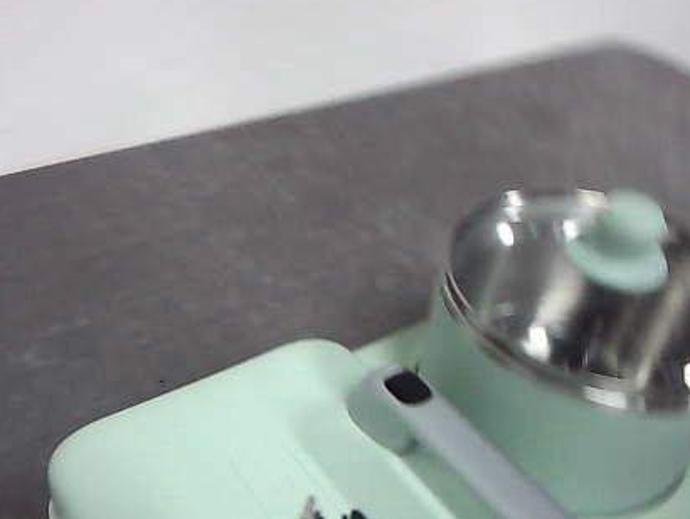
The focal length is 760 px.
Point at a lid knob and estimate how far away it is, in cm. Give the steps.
Position in the image: (618, 253)
Edges: (595, 217), (666, 276)
Size in pixels = √((666 - 595)² + (276 - 217)²) = 92 px
Actual size ≈ 4.6 cm
Depth = focal length × actual size / size in pixels = 760 × 4.6 / 92 = 38.0 cm
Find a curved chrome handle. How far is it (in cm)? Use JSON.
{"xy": [394, 405], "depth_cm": 33.4}
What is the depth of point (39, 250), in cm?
59.2
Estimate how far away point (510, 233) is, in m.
0.414
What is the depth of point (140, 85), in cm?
68.3
